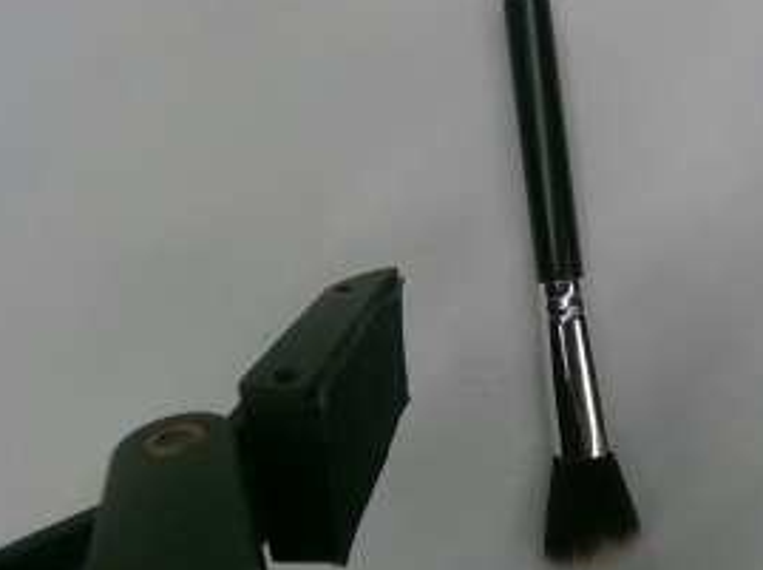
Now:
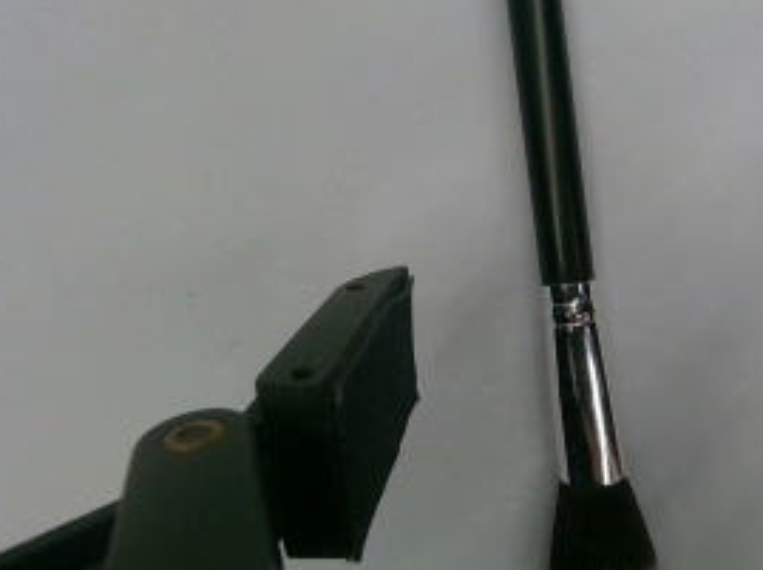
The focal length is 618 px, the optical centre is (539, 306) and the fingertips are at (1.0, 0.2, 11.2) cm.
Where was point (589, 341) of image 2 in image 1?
[579, 331]
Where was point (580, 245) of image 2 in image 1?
[570, 246]
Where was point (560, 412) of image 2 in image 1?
[554, 395]
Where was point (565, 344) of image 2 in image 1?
[558, 334]
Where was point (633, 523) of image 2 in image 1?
[618, 491]
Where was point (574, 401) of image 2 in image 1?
[566, 384]
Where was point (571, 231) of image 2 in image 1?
[563, 234]
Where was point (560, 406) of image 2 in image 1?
[554, 390]
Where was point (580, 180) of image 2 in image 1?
[570, 190]
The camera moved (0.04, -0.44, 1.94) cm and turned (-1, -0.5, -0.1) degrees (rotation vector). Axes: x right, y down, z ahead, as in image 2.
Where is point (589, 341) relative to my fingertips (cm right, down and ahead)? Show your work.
Same point in image 1: (579, 331)
Lens distortion: small
Corrected for the turn = (579, 331) rotated by (1, 0.5, 0.1) degrees = (584, 320)
Shift in y = 320 - 341 = -21 px
Pixels from centre = 320 - 306 = 14 px
Depth = (focal length * move down - pixels from centre * move ahead) / shift = (618 * (-0.44) - 14 * 1.94) / (-21) = (-271.92 - 27.16) / (-21) = -299.08 / (-21) = 14.2 cm
Right of the camera = (x - centre x) * depth / focal length = (589 - 539) * 14.2 / 618 = 1.1 cm
Down from the camera = (y - centre y) * depth / focal length = (341 - 306) * 14.2 / 618 = 0.8 cm
Offset = (right, down, depth) - fingertips = (1.1, 0.8, 14.2) - (1.0, 0.2, 11.2) = (0.1, 0.6, 3.0) cm
If I closed now, would that point be between the fingertips? no
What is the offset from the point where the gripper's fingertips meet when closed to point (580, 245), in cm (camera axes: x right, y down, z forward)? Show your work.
Same point in image 1: (570, 246)
Lens distortion: small
Corrected for the turn = (570, 246) rotated by (1, 0.5, 0.1) degrees = (576, 235)
Shift in y = 235 - 245 = -10 px
Pixels from centre = 235 - 306 = -71 px
Depth = (focal length * move down - pixels from centre * move ahead) / shift = (618 * (-0.44) - (-71) * 1.94) / (-10) = (-271.92 - (-137.74)) / (-10) = -134.18 / (-10) = 13.4 cm
Right of the camera = (x - centre x) * depth / focal length = (580 - 539) * 13.4 / 618 = 0.9 cm
Down from the camera = (y - centre y) * depth / focal length = (245 - 306) * 13.4 / 618 = -1.3 cm
Offset = (right, down, depth) - fingertips = (0.9, -1.3, 13.4) - (1.0, 0.2, 11.2) = (-0.1, -1.5, 2.2) cm
If I closed now, would that point be between the fingertips? no
